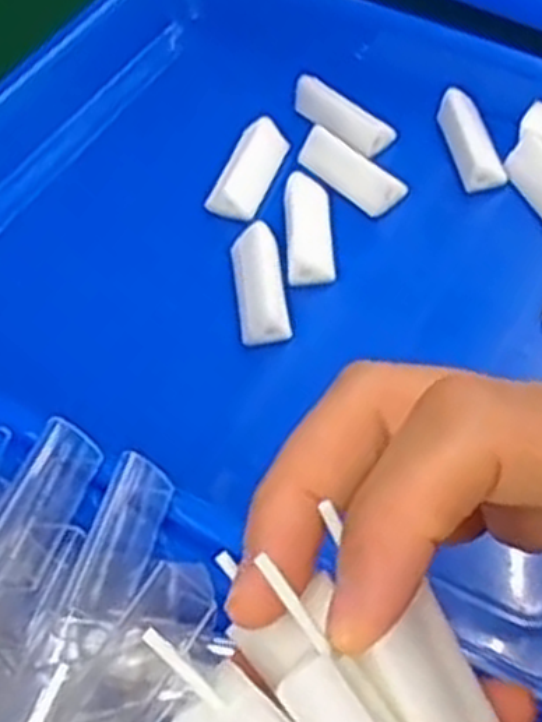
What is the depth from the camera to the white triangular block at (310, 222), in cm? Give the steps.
Edges: (301, 172), (310, 286)
Real size parallel to the image plane ≈ 4.5 cm
Size in the image = √((310 - 301)² + (286 - 172)²) = 114 px
Focal length ≈ 1030 px
Distance = focal length × real size / size in the image = 1030 × 4.5 / 114 = 40.7 cm
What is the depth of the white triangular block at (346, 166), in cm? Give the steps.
Edges: (305, 141), (397, 205)
Real size parallel to the image plane ≈ 4.6 cm
Size in the image = √((397 - 305)² + (205 - 141)²) = 112 px
Distance = focal length × real size / size in the image = 1030 × 4.6 / 112 = 42.3 cm
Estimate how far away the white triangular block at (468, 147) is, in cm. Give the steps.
Edges: (447, 89), (489, 190)
Real size parallel to the image plane ≈ 4.5 cm
Size in the image = √((489 - 447)² + (190 - 89)²) = 109 px
Distance = focal length × real size / size in the image = 1030 × 4.5 / 109 = 42.5 cm
